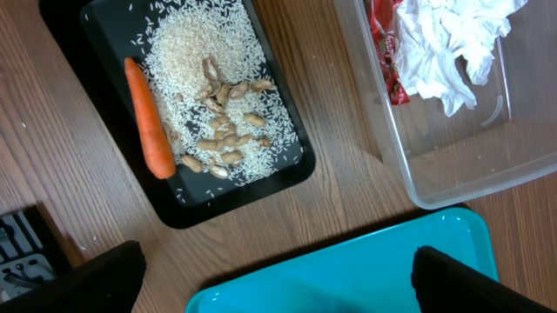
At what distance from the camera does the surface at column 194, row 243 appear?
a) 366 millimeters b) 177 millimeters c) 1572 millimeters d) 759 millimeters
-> a)
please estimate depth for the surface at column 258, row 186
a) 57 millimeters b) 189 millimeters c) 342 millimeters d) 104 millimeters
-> c)
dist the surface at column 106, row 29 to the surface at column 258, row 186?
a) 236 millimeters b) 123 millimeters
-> a)
